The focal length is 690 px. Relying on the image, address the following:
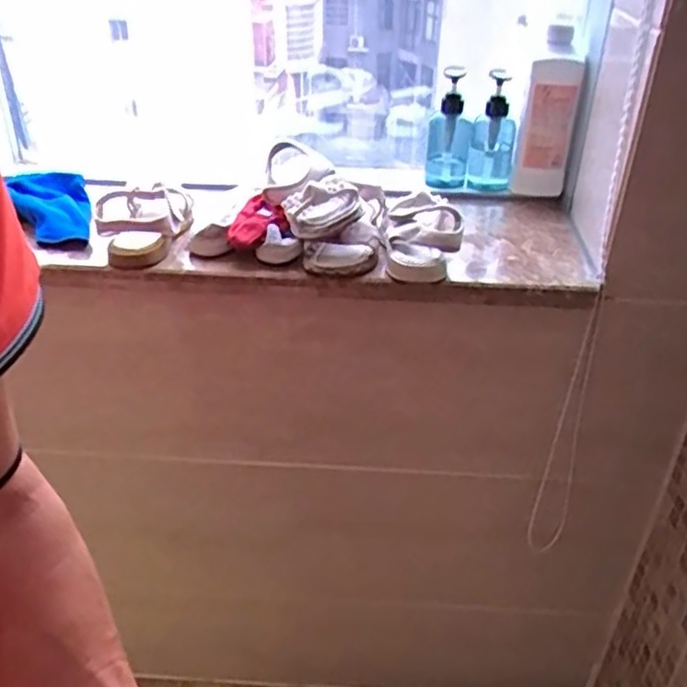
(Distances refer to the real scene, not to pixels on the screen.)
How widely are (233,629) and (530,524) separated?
512 millimetres

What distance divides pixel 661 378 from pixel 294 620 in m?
0.668

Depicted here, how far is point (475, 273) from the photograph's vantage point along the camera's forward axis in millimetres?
857

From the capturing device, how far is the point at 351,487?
3.160 ft

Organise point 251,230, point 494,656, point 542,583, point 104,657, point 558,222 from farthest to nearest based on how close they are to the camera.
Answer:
point 494,656 > point 542,583 > point 558,222 > point 251,230 > point 104,657

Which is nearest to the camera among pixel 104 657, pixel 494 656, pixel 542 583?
pixel 104 657

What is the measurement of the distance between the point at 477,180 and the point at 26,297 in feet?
2.206

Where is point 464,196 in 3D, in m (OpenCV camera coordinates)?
(0.160, -0.194, 0.911)

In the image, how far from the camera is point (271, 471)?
0.947 metres

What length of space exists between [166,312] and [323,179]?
9.42 inches

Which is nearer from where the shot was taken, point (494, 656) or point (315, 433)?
point (315, 433)

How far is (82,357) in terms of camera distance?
84.6 cm

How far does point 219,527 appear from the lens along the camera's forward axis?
1.023 meters

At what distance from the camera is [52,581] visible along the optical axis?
0.367 meters

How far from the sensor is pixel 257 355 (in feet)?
2.722

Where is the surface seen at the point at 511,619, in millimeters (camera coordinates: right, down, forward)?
(261, 428, 1072)

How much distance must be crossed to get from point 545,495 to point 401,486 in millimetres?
194

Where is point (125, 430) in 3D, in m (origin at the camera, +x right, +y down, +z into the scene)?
(-0.282, 0.113, 0.895)

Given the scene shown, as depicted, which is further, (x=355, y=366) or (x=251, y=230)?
(x=355, y=366)

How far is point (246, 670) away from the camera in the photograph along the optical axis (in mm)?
1148

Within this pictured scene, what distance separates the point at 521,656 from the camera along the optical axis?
3.705 ft

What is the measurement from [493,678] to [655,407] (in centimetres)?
58.7

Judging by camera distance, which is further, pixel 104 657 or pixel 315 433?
pixel 315 433
